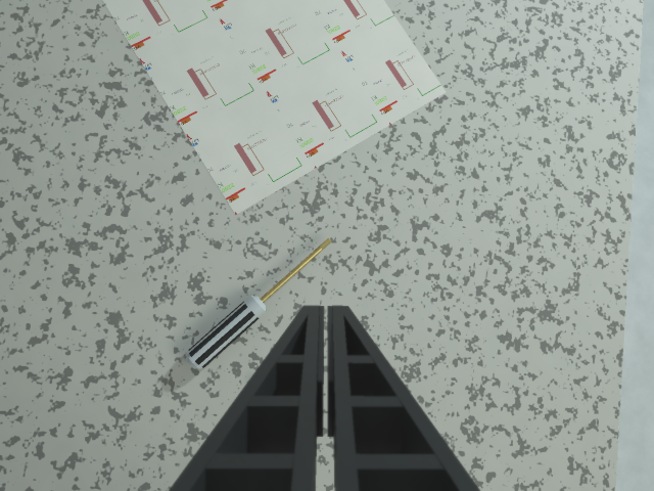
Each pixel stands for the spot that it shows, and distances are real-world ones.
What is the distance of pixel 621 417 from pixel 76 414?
4.119ft

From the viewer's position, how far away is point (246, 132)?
360 millimetres

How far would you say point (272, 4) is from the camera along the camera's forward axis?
1.244ft

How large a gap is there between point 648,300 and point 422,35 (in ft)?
3.726

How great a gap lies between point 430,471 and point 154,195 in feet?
1.069

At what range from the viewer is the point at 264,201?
1.161 ft

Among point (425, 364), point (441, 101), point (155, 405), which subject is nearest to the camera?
point (155, 405)

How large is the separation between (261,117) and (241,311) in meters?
0.160

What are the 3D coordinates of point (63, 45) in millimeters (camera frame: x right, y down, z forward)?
(-213, -162, 356)

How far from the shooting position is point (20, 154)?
340 millimetres

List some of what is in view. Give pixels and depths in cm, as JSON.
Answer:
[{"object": "screwdriver", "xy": [238, 320], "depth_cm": 32.2}]

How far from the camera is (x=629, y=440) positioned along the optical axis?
110.3 centimetres

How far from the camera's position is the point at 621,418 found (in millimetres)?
1109

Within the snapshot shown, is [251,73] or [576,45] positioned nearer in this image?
[251,73]

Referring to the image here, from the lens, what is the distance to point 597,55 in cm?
40.4

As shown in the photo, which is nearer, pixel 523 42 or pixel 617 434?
pixel 617 434

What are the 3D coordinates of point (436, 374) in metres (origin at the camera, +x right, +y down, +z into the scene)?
(0.087, 0.102, 0.347)

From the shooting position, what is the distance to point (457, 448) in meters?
0.340
